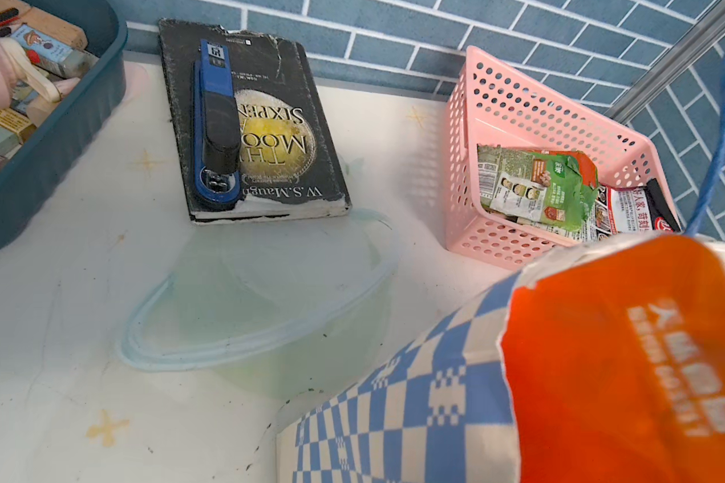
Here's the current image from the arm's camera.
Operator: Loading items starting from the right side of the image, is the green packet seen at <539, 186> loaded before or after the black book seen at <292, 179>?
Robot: Before
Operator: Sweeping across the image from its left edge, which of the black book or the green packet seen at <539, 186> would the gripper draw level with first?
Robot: The black book
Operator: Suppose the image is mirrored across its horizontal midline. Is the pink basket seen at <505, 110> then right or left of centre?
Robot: Right
